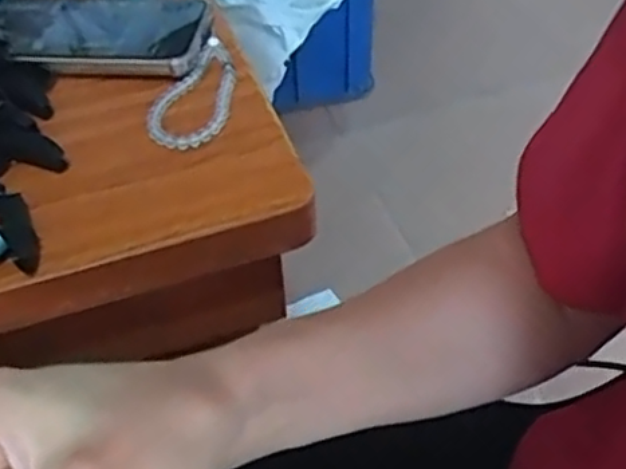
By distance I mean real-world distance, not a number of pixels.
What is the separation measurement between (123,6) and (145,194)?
7.75 inches

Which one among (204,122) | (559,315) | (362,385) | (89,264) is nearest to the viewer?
(362,385)

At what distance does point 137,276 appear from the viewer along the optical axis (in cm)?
42.8

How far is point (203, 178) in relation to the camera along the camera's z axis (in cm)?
45.5

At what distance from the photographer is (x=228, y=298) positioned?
1.650 ft

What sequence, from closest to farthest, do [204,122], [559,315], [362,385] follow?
[362,385], [559,315], [204,122]

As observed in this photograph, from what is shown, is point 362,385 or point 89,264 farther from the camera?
point 89,264

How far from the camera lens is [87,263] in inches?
16.32

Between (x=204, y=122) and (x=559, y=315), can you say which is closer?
(x=559, y=315)

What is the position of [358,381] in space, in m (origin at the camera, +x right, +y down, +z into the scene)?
(0.017, 0.056, 0.312)

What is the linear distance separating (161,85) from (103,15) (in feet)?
0.37

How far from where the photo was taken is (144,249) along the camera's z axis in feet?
1.38

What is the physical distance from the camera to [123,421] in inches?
9.36

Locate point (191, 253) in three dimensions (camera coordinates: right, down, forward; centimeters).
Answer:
(-6.6, 1.0, 43.3)

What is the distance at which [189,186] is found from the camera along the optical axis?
451 mm

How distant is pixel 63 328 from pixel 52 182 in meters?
0.08

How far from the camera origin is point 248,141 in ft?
1.57

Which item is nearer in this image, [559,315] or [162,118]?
[559,315]

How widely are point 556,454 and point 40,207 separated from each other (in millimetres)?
295

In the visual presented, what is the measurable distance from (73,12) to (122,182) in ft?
0.59

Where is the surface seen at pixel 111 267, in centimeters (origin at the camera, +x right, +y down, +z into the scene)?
(-10.5, 1.7, 41.8)

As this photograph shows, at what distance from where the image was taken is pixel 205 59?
0.53 metres

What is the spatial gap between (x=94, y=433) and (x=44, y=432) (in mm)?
14
